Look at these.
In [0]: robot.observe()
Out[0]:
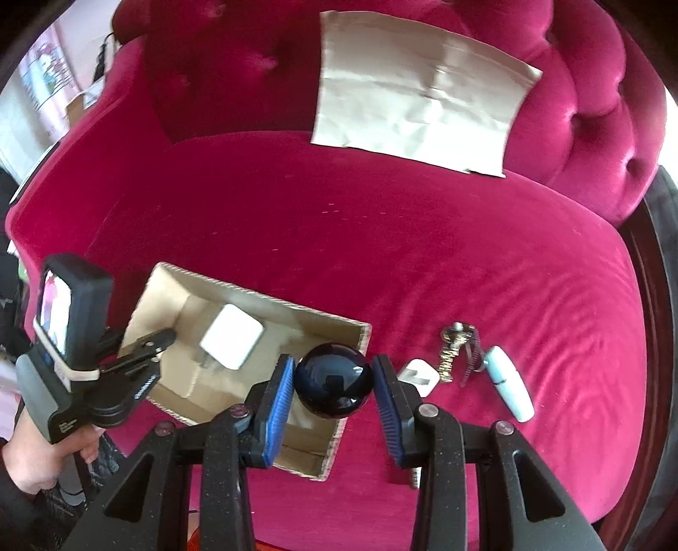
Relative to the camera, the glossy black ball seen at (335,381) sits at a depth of 10.8 centimetres.
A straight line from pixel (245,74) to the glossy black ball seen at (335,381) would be 48.5 centimetres long.
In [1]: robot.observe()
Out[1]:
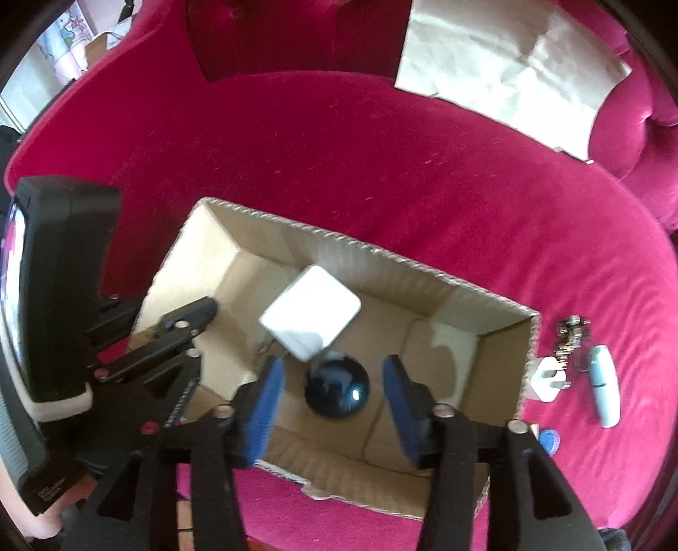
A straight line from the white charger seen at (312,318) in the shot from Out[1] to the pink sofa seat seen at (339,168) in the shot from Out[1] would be 14.2 centimetres long.
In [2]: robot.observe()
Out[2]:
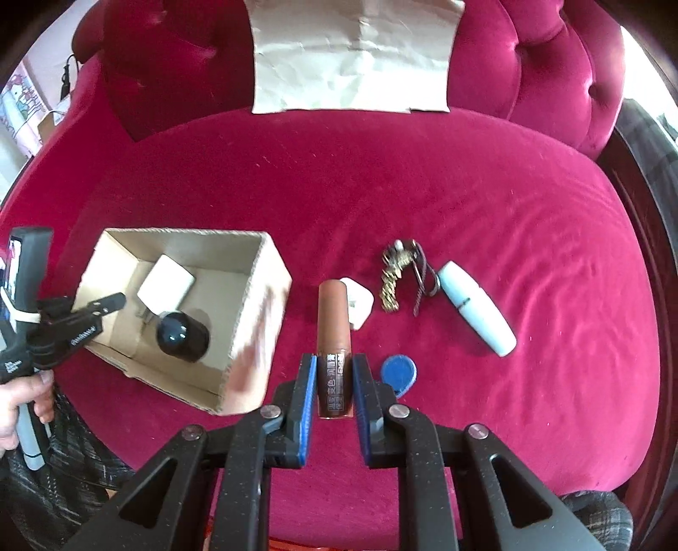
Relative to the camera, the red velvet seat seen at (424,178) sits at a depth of 25.2 centimetres.
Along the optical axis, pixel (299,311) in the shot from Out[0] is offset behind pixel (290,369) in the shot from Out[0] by 8.6 centimetres.
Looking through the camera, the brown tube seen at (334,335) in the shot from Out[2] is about 12.4 centimetres away.
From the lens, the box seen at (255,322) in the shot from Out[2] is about 15.8 centimetres away.
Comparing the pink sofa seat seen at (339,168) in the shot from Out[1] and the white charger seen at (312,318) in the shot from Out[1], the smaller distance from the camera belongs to the white charger.
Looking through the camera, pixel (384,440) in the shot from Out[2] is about 6.8 centimetres away.
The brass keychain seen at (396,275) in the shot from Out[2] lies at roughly 21.1 centimetres from the camera.
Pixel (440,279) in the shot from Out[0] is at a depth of 26.6 centimetres.
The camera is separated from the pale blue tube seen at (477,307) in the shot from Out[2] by 18.2 centimetres.
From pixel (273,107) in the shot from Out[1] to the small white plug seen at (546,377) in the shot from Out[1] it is 38.4 centimetres.
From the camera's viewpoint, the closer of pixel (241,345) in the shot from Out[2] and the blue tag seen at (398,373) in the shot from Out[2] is pixel (241,345) in the shot from Out[2].
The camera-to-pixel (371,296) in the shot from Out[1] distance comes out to 17.9 centimetres.
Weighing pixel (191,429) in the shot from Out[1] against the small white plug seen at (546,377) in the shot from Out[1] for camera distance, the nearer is pixel (191,429) in the shot from Out[1].
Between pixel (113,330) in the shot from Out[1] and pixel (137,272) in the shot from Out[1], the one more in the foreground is pixel (113,330) in the shot from Out[1].
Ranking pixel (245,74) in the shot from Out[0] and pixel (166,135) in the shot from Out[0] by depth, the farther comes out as pixel (166,135) in the shot from Out[0].
